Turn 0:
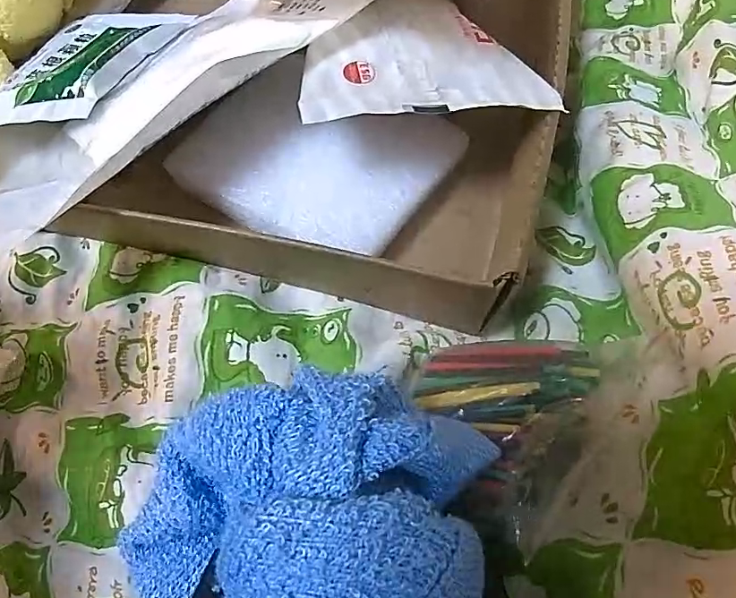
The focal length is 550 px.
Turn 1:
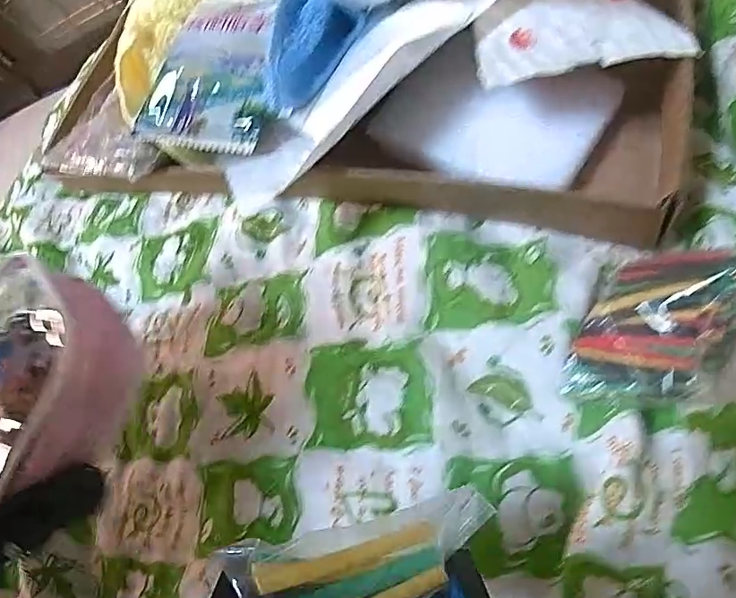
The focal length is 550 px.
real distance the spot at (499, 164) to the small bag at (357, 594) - 5.4 inches.
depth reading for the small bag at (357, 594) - 3.8 inches.
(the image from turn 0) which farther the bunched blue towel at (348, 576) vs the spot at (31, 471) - The spot at (31, 471).
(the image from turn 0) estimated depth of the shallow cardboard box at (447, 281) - 4.9 inches.
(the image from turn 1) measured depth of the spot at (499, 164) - 6.9 inches.
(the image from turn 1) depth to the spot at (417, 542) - 4.0 inches.
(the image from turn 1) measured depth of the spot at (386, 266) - 7.3 inches.
